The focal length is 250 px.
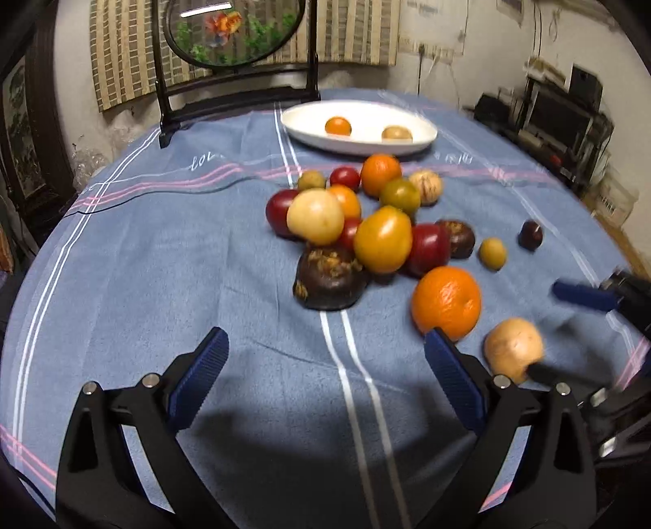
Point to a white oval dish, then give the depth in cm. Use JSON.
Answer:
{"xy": [358, 146], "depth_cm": 28.5}

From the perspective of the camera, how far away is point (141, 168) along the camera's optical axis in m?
0.312

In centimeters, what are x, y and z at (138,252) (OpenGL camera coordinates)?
(-17.5, 0.5, -18.6)

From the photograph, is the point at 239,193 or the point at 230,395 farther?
the point at 239,193

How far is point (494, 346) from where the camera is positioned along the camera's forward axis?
122 mm

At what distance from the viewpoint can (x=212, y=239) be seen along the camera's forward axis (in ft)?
0.646

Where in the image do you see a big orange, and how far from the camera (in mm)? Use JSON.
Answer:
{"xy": [445, 302], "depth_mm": 125}

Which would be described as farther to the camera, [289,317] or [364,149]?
[364,149]

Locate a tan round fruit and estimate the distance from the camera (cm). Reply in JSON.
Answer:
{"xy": [513, 350], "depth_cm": 11.0}

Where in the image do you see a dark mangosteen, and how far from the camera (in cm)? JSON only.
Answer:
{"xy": [329, 280], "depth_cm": 15.2}

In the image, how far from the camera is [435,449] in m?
0.089

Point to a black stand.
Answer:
(234, 32)

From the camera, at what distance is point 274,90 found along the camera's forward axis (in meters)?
0.462

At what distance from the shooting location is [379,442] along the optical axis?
0.316ft

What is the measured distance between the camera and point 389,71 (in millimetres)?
971

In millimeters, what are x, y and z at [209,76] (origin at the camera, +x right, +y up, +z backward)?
(-485, 757, -754)

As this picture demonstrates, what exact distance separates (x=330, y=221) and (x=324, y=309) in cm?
5.6

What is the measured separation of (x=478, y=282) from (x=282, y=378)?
0.536 ft

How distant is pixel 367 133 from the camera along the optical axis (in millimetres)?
383

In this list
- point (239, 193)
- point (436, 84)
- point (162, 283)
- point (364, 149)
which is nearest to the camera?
point (162, 283)

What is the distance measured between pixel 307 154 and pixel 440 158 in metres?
0.199

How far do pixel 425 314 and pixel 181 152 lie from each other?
0.427m
